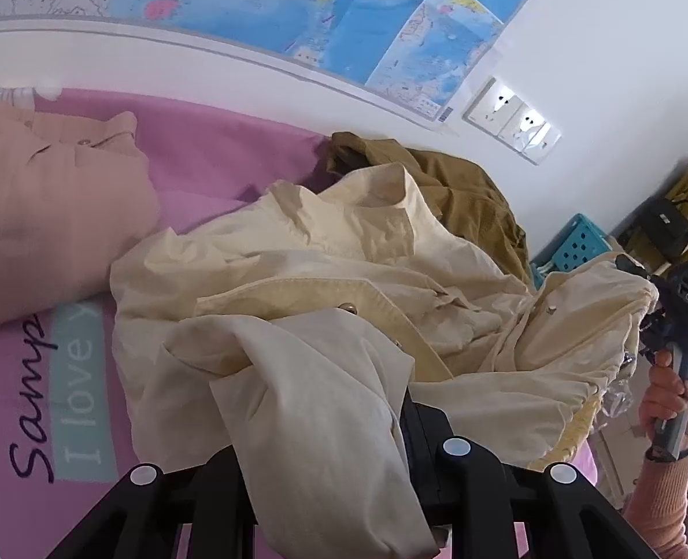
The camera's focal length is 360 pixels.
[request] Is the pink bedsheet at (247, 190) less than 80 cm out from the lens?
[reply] Yep
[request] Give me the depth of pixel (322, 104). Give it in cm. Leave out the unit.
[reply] 43.6
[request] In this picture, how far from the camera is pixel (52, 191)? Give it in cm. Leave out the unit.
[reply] 21.3
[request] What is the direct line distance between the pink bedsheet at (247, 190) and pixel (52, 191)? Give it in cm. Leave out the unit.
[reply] 27.1
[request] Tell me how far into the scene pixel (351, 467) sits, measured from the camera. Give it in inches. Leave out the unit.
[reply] 2.7
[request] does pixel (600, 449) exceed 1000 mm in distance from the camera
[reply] Yep
